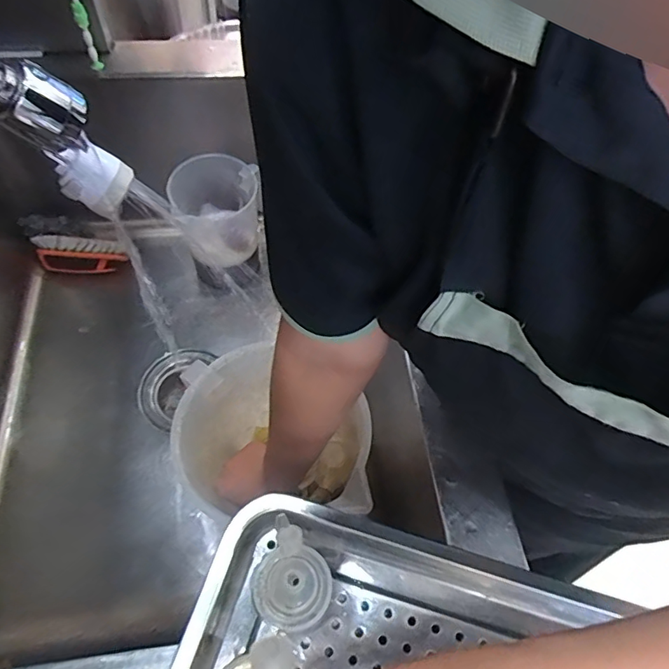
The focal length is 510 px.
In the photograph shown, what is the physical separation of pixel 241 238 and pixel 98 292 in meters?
0.287

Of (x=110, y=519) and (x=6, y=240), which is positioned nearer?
(x=110, y=519)

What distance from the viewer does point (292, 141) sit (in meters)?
0.218

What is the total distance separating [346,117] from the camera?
7.73 inches

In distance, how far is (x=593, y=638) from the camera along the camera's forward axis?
0.221 metres

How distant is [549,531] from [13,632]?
674 millimetres

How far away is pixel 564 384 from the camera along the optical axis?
20.1 centimetres

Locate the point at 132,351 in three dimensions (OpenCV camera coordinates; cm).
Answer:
(-33.4, 2.8, 83.6)

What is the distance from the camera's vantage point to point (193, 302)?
0.890 m

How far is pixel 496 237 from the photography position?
0.202 m

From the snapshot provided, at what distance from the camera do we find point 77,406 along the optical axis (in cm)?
77.2

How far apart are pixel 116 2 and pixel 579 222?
109.5cm

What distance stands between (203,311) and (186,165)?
0.241 metres

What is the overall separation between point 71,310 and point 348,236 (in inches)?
30.07

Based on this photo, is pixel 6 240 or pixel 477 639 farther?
pixel 6 240

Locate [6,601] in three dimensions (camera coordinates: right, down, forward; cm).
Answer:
(-40.9, 33.2, 63.0)

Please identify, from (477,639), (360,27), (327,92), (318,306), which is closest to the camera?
(360,27)

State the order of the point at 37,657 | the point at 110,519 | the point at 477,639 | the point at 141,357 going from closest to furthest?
the point at 477,639 → the point at 37,657 → the point at 110,519 → the point at 141,357

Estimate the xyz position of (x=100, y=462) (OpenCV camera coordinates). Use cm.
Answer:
(-34.4, 18.8, 74.2)

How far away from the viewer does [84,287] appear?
897 millimetres

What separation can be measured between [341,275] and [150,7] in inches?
43.37

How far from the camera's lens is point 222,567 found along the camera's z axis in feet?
1.184

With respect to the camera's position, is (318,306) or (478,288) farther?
(318,306)
